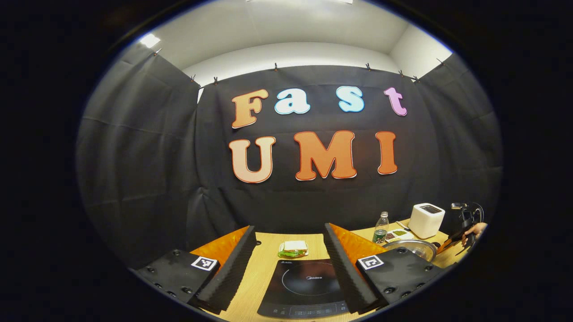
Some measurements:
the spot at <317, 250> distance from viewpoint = 559 millimetres
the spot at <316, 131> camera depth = 777 millimetres
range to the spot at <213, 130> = 918 millimetres
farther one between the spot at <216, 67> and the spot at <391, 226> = the spot at <216, 67>
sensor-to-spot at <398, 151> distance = 668 millimetres
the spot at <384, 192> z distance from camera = 679 millimetres
